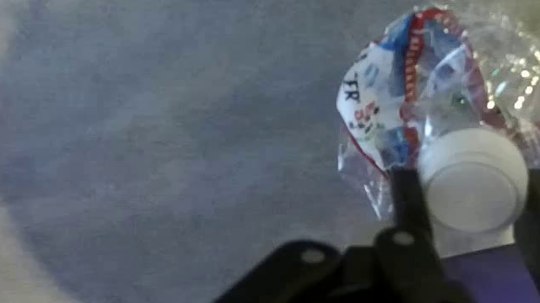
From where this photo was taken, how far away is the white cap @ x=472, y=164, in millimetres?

Depth: 152 millimetres.

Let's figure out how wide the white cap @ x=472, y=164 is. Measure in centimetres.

Around 2.6 centimetres, I'd say.

